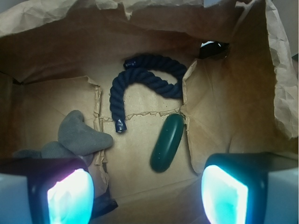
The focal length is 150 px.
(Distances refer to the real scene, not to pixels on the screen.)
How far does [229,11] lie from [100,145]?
6.52 inches

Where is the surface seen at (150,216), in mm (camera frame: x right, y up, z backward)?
(11, -121, -176)

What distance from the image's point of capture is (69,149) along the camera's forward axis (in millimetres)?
146

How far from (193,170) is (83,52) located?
193 millimetres

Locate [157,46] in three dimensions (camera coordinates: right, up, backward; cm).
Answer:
(2.0, 8.8, -19.6)

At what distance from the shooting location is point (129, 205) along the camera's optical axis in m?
0.176

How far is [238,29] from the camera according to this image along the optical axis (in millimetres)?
126

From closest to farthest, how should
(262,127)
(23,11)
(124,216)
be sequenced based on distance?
(23,11) < (262,127) < (124,216)

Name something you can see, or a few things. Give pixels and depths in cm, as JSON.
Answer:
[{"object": "plastic pickle", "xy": [167, 143], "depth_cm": 17.5}, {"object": "grey plush elephant", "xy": [79, 134], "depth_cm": 15.0}]

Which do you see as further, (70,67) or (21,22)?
(70,67)

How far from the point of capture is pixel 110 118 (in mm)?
190

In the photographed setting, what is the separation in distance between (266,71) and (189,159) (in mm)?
125

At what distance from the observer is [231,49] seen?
0.521 feet

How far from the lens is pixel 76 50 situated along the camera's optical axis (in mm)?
177

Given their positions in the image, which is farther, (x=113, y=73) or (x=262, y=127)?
(x=113, y=73)

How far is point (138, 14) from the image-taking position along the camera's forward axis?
134 millimetres

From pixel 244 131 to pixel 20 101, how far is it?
0.883 ft

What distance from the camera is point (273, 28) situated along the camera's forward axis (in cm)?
9.5
